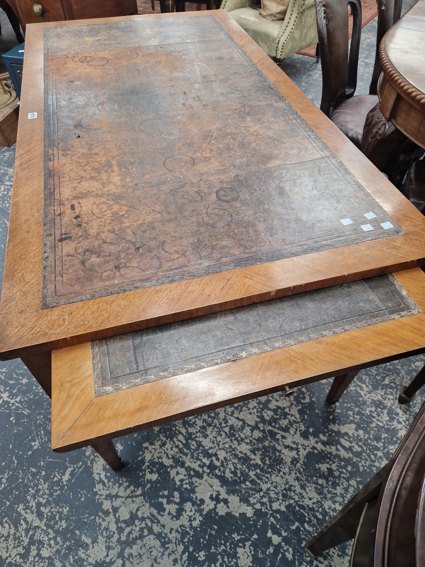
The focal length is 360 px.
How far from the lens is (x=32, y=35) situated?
192 cm

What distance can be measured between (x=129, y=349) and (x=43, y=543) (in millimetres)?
713

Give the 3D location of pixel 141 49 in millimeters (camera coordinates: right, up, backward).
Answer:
(-359, 1186, -1827)

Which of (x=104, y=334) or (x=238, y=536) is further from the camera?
(x=238, y=536)

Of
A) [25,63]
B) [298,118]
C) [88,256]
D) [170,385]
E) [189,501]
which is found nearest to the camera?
[170,385]

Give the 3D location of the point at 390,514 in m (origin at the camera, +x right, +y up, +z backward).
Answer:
(0.25, -0.32, -0.50)

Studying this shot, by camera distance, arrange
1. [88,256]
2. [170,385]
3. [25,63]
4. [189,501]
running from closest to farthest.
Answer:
[170,385]
[88,256]
[189,501]
[25,63]

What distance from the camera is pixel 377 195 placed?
1.14m

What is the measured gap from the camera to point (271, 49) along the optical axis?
2807mm

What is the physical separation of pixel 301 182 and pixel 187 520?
1.12 meters

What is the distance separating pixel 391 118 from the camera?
1.30 metres

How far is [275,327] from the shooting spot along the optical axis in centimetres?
88

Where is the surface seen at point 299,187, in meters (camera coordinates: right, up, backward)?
(0.28, 0.31, -1.16)

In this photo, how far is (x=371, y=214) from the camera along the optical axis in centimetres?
109

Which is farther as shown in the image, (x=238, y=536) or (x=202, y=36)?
(x=202, y=36)

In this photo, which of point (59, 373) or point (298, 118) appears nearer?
point (59, 373)

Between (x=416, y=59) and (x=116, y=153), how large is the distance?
1.11m

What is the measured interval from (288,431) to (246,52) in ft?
5.82

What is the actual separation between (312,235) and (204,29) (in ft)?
5.42

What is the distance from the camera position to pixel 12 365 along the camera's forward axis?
57.3 inches

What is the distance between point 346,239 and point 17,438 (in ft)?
4.16

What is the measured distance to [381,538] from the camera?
1.61ft

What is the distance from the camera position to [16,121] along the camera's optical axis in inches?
96.8
